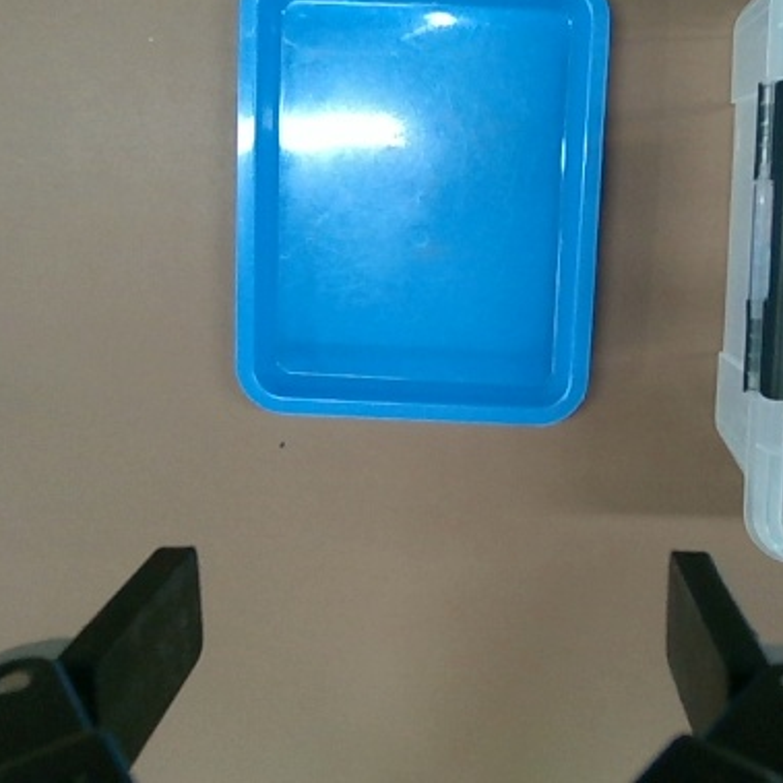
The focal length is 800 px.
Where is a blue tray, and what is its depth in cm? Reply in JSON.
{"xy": [424, 100], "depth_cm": 60.1}
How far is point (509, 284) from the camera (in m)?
0.619
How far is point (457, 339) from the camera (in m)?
0.625
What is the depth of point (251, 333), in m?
0.599
